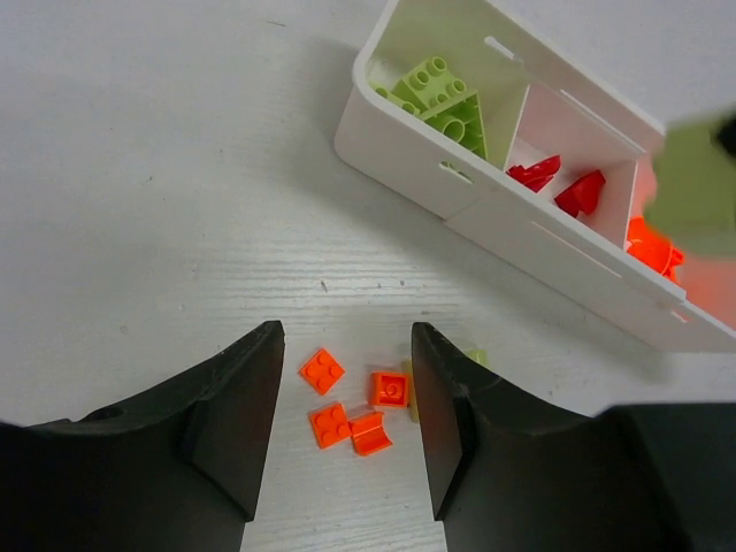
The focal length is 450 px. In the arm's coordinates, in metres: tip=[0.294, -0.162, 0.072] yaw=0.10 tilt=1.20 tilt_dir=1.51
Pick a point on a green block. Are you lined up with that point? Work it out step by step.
Green block: at (691, 209)
Spot straight below the gripper: (303, 355)
Offset right in the image ≈ 0.067 m
Offset up in the image ≈ 0.022 m
Image right, in the arm's axes = (cos(yaw), sin(yaw)) = (cos(0.10), sin(0.10)) = (0.995, 0.100)
Image up, in the arm's axes = (-sin(yaw), cos(yaw)) = (-0.100, 0.995)
Move = offset right × image right + offset up × image up = 0.067 × (0.995, 0.100) + 0.022 × (-0.100, 0.995) = (0.064, 0.029) m
Goal = tip + move = (0.294, -0.162) + (0.064, 0.029) = (0.358, -0.133) m
Length of the move = √(0.064² + 0.029²) = 0.070 m
Lined up (within 0.02 m)? 0.070 ≥ 0.02, so no
